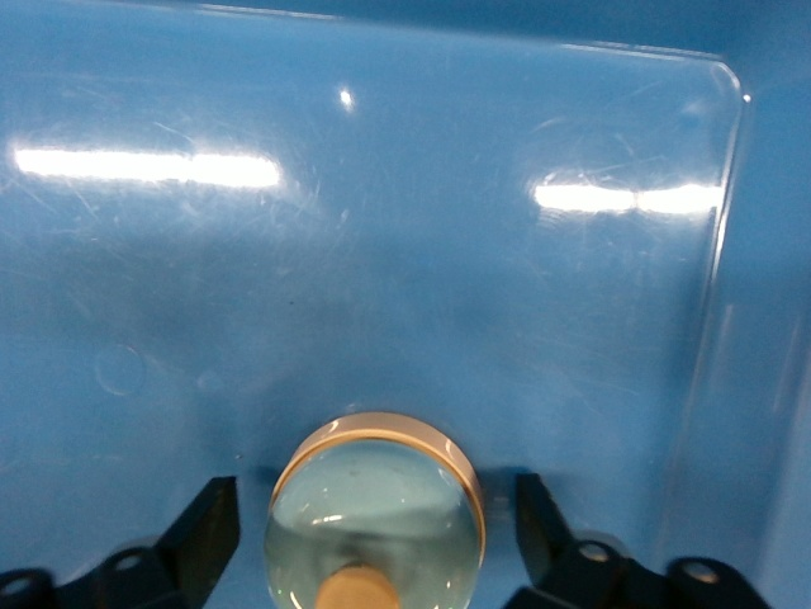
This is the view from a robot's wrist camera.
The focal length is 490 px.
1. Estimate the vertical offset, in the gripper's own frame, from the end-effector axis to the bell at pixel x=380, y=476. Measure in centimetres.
Up by 2.2cm
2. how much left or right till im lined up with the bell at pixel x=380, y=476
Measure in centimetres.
Right by 0.3cm
